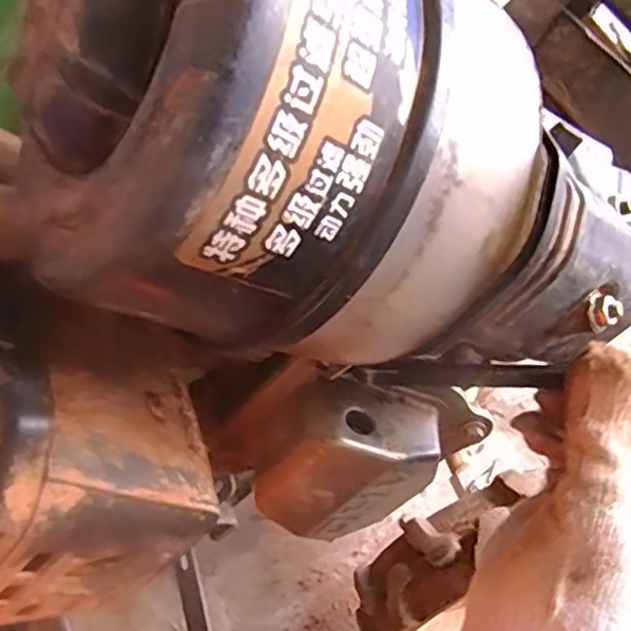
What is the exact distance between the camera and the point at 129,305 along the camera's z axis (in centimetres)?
18.6

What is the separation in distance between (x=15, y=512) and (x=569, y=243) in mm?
189

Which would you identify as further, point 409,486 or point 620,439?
point 409,486

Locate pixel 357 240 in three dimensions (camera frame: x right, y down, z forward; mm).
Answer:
(11, -18, 173)

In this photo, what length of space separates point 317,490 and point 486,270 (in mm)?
138

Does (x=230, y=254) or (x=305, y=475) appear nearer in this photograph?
(x=230, y=254)

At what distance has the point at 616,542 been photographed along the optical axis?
0.234 metres

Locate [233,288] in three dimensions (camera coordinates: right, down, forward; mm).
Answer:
(-20, -6, 175)

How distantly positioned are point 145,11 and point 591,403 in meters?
0.194

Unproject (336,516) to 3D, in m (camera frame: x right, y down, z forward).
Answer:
(0.010, 0.092, 0.309)

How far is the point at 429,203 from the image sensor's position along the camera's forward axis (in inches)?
6.98

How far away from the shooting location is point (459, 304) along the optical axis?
0.206m

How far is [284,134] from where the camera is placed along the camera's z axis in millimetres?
154

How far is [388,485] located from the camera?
0.300 m

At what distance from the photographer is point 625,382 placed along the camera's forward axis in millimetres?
245

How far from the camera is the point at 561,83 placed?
50.0cm

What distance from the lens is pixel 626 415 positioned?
0.247m

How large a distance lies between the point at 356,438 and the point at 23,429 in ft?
0.412

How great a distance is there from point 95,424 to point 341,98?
0.477 feet

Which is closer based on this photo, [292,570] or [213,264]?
[213,264]

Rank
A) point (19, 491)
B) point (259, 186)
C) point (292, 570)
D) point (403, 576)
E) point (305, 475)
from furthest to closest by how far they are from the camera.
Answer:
point (292, 570) > point (403, 576) > point (305, 475) > point (19, 491) > point (259, 186)

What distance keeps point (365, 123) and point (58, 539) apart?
16.7cm

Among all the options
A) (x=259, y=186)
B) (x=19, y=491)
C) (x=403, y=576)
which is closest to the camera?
(x=259, y=186)
